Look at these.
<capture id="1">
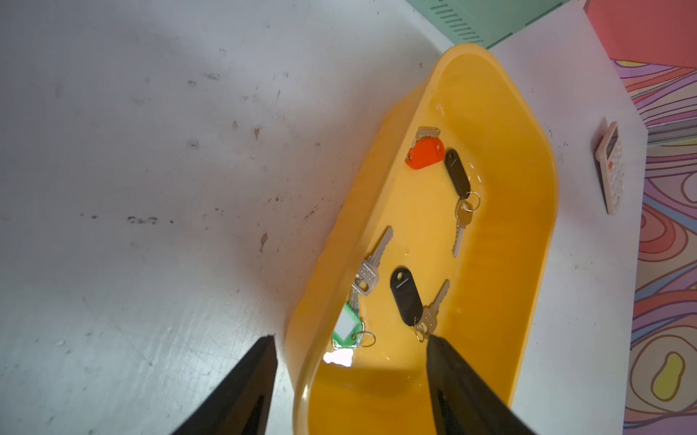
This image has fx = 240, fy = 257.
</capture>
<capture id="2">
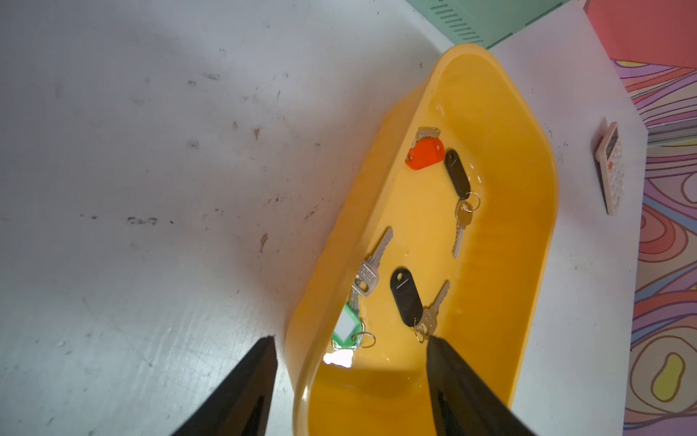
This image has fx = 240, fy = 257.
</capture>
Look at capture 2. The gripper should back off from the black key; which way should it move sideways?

left

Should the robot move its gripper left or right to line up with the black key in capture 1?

right

